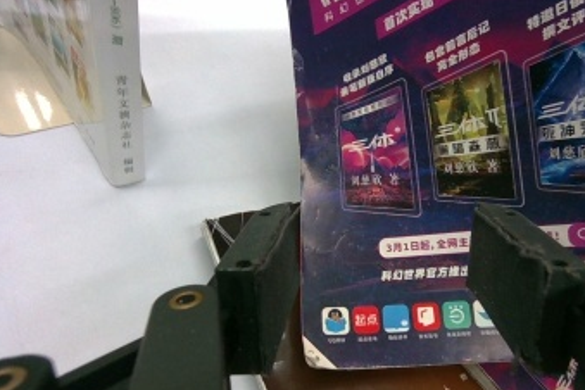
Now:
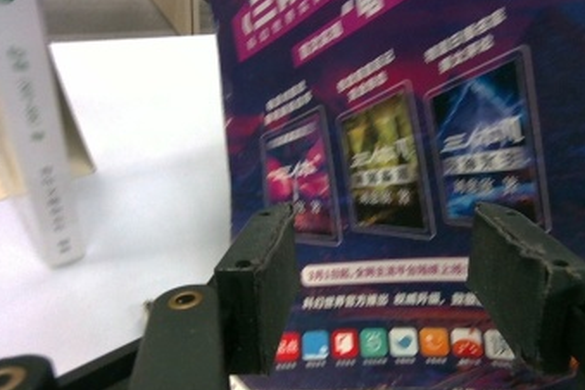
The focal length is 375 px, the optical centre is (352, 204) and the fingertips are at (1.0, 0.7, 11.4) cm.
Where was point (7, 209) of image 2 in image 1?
[73, 133]
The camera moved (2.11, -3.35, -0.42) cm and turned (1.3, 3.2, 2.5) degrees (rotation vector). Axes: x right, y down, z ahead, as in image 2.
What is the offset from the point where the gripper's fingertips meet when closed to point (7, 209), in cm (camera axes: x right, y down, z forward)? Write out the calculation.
Same point in image 1: (73, 133)
Lens distortion: small
With the camera's turn undone = (73, 133) rotated by (-1.3, -3.2, -2.5) degrees = (37, 152)
Disparity in y = 152 - 209 = -57 px
Pixels from centre = 152 - 204 = -52 px
Depth = (focal length * move down - pixels from centre * move ahead) / disparity = (375 * (-3.35) - (-52) * (-0.42)) / (-57) = (-1256.25 - 21.84) / (-57) = -1278.09 / (-57) = 22.4 cm
Right of the camera: about -20.8 cm
Down from the camera: about 0.3 cm
From the fingertips = (right, down, depth) - fingertips = (-20.8, 0.3, 22.4) - (1.0, 0.7, 11.4) = (-21.8, -0.4, 11.0) cm
Between the fingers? no
